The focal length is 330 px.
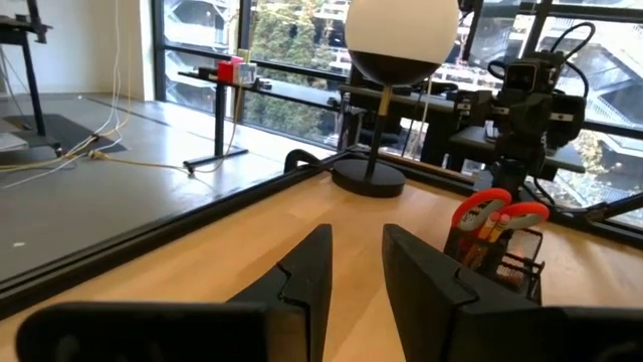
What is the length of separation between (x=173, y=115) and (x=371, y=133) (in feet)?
9.01

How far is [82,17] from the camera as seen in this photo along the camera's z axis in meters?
3.84

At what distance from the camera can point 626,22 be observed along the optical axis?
95.52 inches

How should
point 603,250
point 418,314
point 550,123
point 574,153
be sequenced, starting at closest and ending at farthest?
1. point 418,314
2. point 550,123
3. point 603,250
4. point 574,153

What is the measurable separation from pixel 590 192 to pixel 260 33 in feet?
11.91

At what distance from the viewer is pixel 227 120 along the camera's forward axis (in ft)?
12.67

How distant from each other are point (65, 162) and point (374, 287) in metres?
2.88

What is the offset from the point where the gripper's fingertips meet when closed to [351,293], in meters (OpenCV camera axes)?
(0.020, 0.103, 0.256)

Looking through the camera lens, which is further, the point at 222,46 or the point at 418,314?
the point at 222,46

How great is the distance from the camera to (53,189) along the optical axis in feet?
6.71

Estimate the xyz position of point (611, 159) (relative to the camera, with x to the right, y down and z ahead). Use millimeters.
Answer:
(2351, -203, 2636)

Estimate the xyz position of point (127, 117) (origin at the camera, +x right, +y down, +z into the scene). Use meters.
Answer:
(-2.269, -0.770, 3.707)

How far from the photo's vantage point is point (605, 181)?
8.814ft

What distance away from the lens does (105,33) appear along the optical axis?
4.06 metres

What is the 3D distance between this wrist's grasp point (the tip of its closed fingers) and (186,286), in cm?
28.4

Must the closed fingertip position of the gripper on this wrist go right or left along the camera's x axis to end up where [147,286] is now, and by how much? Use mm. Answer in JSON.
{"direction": "left", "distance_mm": 188}

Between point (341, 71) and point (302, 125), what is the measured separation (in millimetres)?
714

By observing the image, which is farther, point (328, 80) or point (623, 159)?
point (328, 80)

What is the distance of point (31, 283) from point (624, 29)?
354.8 cm

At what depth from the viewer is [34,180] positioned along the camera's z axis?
211.3 centimetres

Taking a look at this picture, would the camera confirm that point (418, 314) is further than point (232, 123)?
No

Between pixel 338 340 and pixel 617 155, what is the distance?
10.931ft

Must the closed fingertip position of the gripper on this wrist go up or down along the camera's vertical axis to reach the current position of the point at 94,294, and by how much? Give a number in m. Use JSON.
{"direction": "down", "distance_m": 0.084}

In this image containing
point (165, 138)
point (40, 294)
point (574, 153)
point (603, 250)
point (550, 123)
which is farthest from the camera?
point (165, 138)

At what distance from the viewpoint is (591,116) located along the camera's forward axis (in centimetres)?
264.5

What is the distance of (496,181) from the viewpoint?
26.75 inches

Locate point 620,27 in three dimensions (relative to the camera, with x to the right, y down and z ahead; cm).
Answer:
(224.1, -118.5, 244.5)
